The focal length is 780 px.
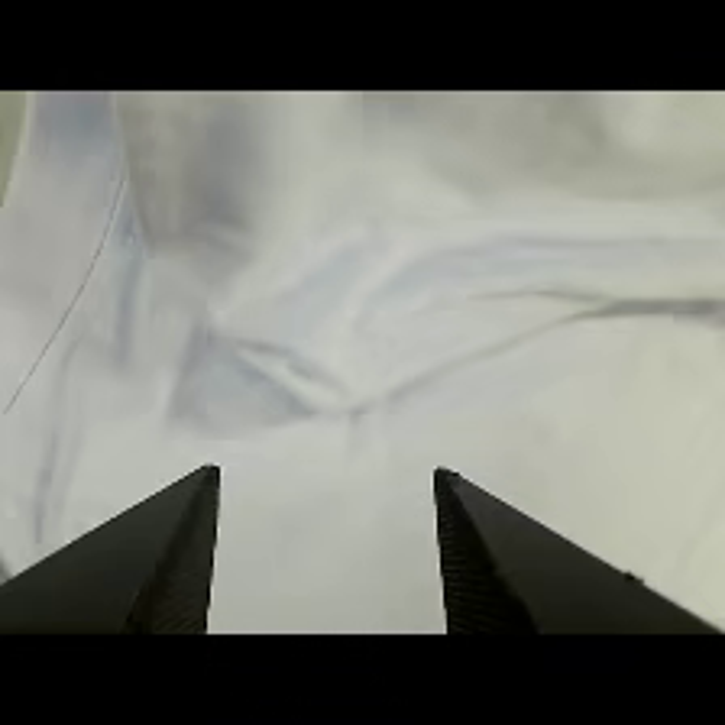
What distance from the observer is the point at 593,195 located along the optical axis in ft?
0.879

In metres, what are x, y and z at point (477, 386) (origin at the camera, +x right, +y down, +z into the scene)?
(0.051, 0.004, 0.284)

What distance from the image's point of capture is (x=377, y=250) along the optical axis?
0.243 metres

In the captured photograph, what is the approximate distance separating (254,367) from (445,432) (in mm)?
82

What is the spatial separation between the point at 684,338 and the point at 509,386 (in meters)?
0.086

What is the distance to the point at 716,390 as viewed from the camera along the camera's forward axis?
34.7 cm

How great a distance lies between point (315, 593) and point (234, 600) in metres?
0.033

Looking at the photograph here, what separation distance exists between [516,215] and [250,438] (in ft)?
0.376

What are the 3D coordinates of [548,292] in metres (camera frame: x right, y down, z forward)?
(0.075, -0.029, 0.277)

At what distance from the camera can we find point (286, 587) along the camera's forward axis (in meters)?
0.291

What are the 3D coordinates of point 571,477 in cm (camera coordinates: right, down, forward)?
(10.0, 4.4, 33.3)

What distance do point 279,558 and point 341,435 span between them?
0.053 meters

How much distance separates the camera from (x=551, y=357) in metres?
0.293

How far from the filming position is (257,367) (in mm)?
245

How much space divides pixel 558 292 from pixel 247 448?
0.124m

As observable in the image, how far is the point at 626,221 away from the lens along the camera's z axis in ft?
0.915

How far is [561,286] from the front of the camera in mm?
279

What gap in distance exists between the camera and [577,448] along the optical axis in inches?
12.82
